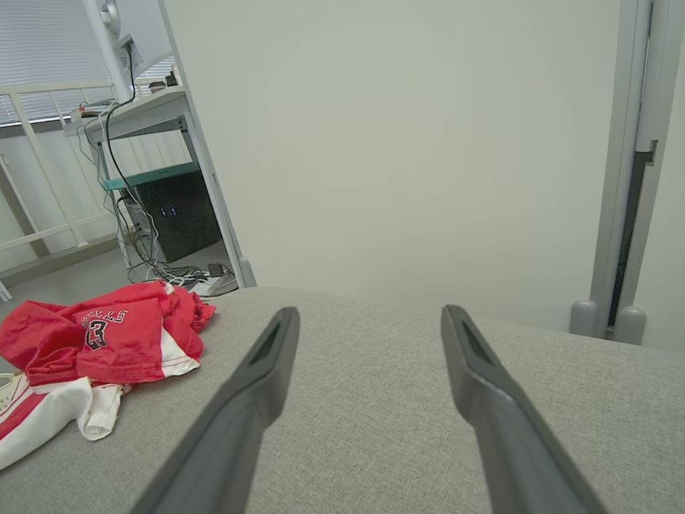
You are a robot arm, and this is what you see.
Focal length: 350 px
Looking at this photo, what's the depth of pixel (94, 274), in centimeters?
about 203.3 centimeters
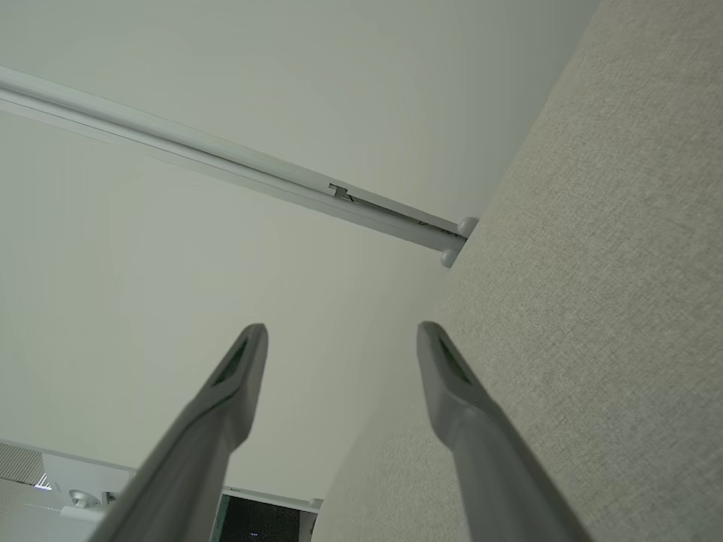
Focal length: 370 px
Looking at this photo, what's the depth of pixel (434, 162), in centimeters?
about 65.9 centimeters
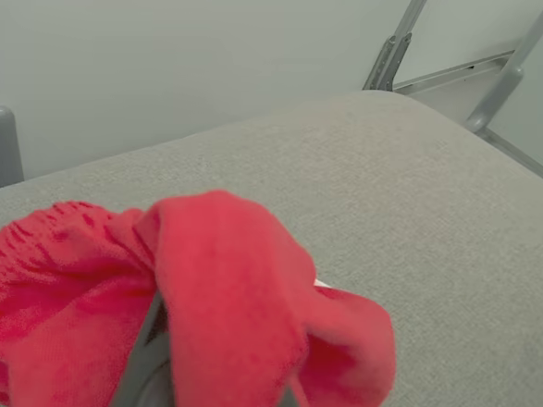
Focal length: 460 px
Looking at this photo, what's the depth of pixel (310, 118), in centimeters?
about 52.6 centimeters
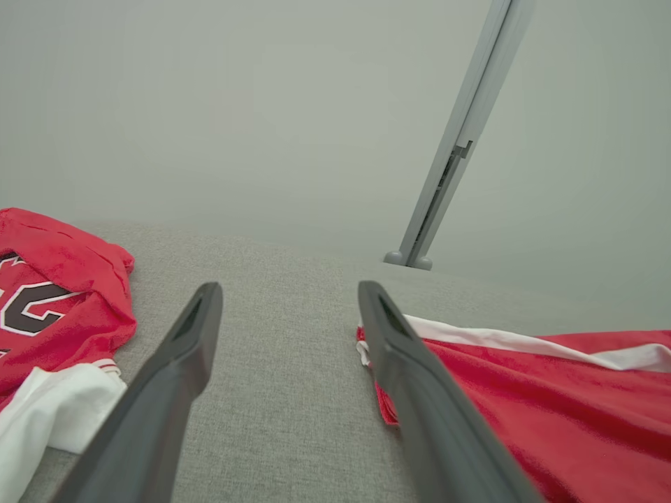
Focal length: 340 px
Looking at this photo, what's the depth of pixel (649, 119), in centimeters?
about 68.9 centimeters
